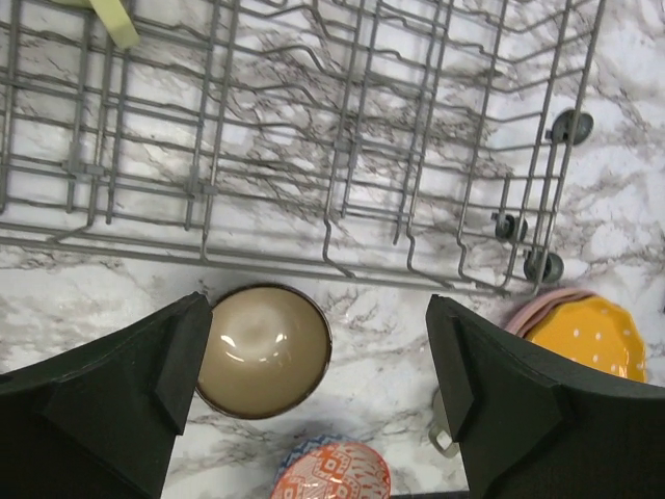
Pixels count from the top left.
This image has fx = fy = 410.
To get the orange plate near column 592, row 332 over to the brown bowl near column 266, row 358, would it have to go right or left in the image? Left
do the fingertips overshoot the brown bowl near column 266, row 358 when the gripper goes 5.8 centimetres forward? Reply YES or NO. NO
